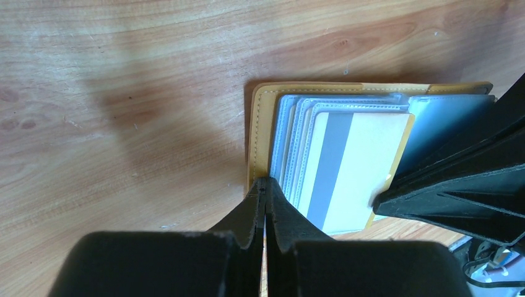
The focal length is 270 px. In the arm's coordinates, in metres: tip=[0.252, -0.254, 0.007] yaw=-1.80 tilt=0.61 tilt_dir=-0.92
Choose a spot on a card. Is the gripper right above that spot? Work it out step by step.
Card: at (362, 167)
Where the gripper would land: (261, 178)
Offset right in the picture ≈ 0.049 m
Offset up in the picture ≈ 0.009 m
Picture right, in the arm's axes = (cos(yaw), sin(yaw)) = (cos(-1.80), sin(-1.80)) = (-0.227, -0.974)
Picture up, in the arm's axes = (-sin(yaw), cos(yaw)) = (0.974, -0.227)
Move = offset right * picture right + offset up * picture up = 0.049 * (-0.227, -0.974) + 0.009 * (0.974, -0.227) = (-0.002, -0.050) m
Goal = tip + move = (0.252, -0.254) + (-0.002, -0.050) = (0.250, -0.304) m
Distance to move = sqrt((-0.002)^2 + (-0.050)^2) = 0.050 m
Lined up (within 0.02 m)? 0.050 >= 0.02, so no
